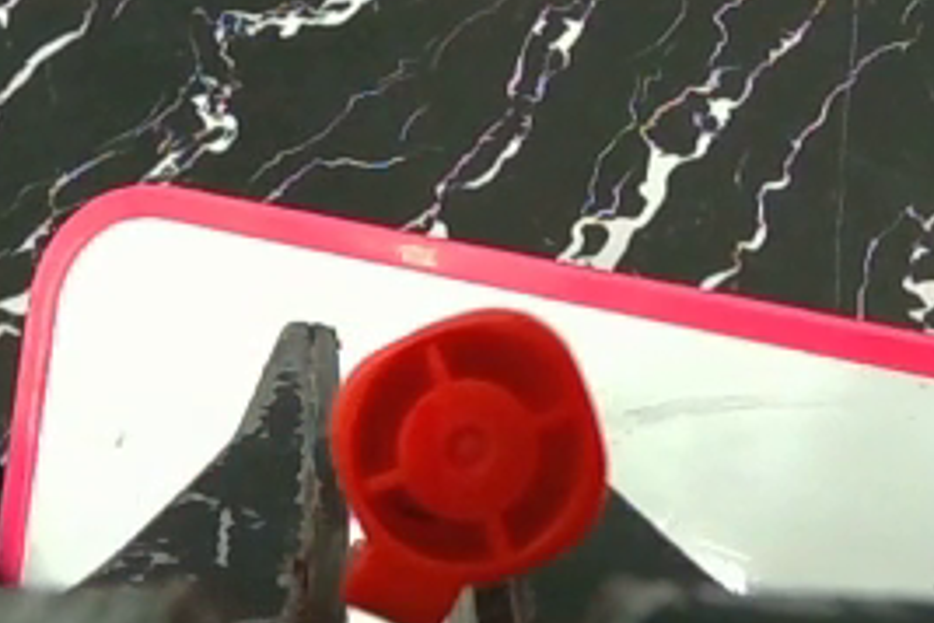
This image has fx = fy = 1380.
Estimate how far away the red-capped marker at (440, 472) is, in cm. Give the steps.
Physical size ≈ 1.7 cm
Edges: (352, 517), (589, 398)
Size in pixels = √((589 - 352)² + (517 - 398)²) = 265 px
Depth = focal length · physical size / size in pixels = 1380 · 1.7 / 265 = 8.9 cm
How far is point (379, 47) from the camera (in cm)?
51.1
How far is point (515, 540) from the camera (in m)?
0.09
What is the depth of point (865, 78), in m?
0.45
